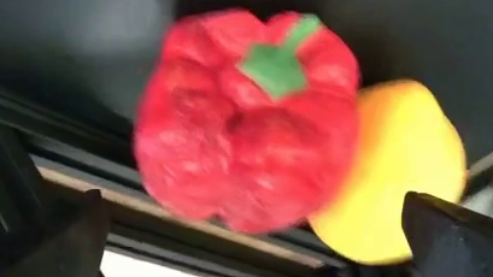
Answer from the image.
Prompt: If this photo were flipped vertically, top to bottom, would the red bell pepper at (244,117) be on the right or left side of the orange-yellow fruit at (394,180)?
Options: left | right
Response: left

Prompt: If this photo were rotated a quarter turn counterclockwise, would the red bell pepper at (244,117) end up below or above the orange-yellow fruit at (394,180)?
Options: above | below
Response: below

